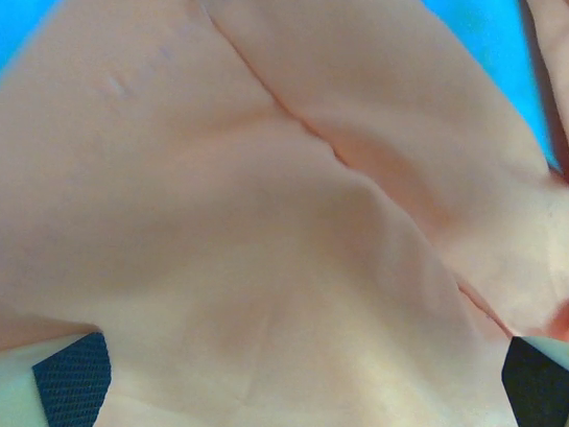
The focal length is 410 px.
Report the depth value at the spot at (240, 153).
Somewhere near 10.5 centimeters.
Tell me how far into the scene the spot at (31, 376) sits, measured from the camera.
I'd say 7.3 centimeters.
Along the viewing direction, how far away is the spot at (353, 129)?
I'd say 11.5 centimeters.
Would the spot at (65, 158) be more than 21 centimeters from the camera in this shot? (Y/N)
N
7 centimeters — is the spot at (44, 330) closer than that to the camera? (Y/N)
N
